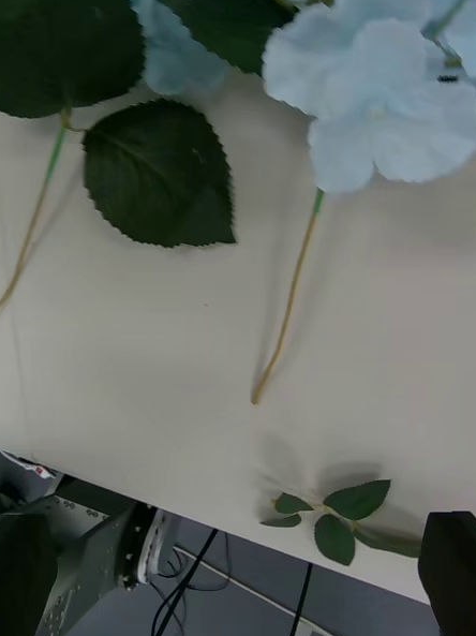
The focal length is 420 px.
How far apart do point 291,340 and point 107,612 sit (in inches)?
70.40

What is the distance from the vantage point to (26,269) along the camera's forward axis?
345 mm

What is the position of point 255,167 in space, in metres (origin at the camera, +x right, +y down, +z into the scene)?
(0.011, -0.093, 0.261)

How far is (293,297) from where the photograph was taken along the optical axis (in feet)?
0.937

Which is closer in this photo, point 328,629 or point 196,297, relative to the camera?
point 196,297

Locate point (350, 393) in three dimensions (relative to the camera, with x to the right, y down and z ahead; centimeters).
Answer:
(7.9, 5.3, 30.1)

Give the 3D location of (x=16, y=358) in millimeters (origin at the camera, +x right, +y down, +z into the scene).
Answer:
(-209, 38, 390)

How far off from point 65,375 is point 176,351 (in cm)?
12.1

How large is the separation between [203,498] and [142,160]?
0.296 meters

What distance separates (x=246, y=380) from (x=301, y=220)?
5.02 inches

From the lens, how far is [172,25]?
217mm

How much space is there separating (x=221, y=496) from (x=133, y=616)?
1551 millimetres

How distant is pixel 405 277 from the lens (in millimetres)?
260

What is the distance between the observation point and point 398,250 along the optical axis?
255 millimetres

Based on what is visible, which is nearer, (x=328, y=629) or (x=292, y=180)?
(x=292, y=180)

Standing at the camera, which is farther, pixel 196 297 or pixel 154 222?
pixel 196 297

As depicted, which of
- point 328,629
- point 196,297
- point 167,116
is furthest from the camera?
point 328,629

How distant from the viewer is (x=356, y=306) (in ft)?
0.905

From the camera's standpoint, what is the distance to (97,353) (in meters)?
0.357

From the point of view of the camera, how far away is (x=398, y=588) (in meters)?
0.358

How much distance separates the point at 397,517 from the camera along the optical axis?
12.97 inches

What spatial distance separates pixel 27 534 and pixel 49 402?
0.343 metres

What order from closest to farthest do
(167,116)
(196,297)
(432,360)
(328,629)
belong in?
(167,116), (432,360), (196,297), (328,629)
